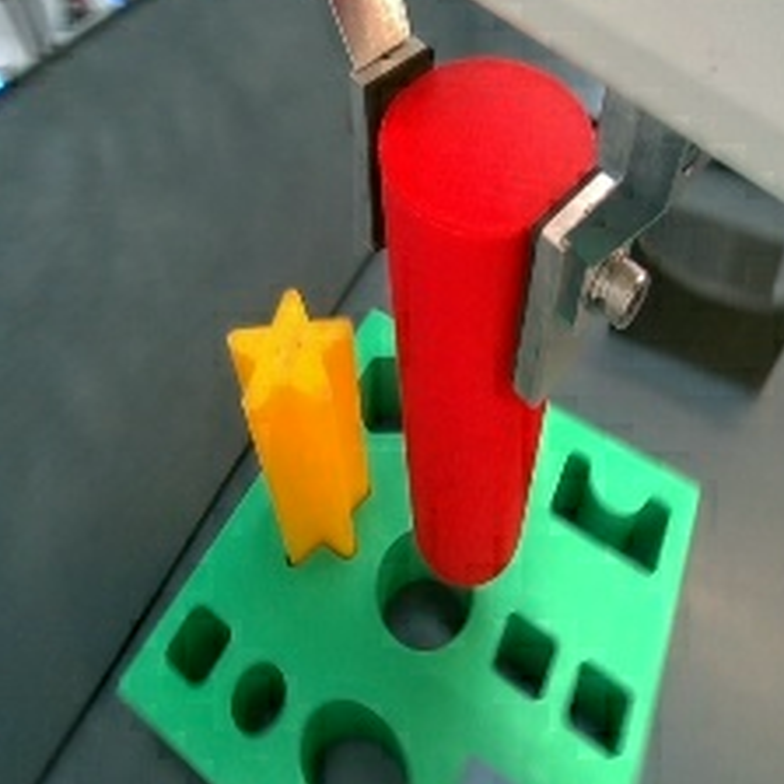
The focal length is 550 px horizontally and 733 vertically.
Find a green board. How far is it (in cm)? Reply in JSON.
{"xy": [547, 673], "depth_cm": 29.3}
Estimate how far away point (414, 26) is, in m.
0.55
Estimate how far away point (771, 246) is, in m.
0.45
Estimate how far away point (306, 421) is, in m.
0.23
